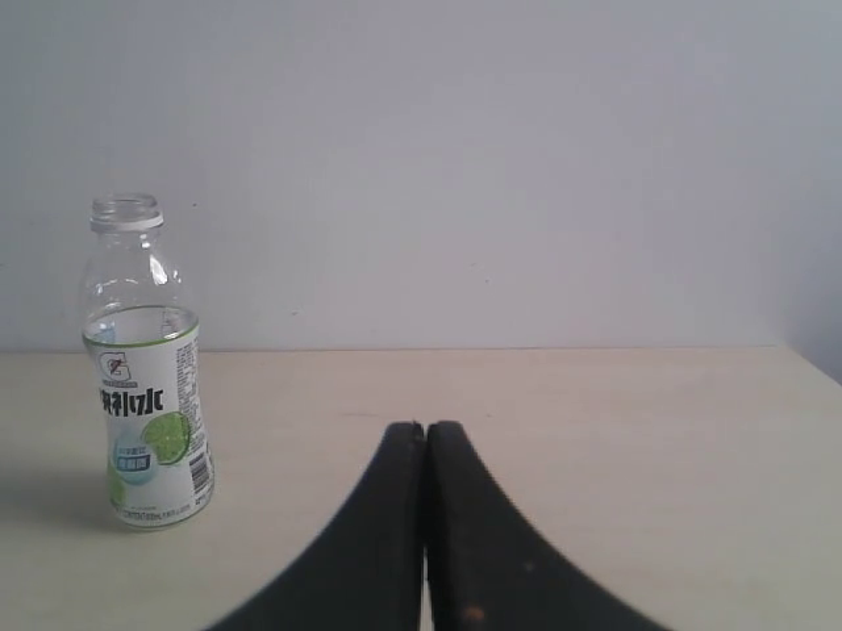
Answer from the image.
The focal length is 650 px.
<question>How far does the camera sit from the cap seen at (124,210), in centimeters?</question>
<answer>39.2 cm.</answer>
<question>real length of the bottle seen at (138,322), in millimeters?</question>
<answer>225 mm.</answer>
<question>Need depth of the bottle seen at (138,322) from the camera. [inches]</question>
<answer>15.8 in.</answer>
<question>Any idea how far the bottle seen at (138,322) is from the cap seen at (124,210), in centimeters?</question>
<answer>6.8 cm.</answer>
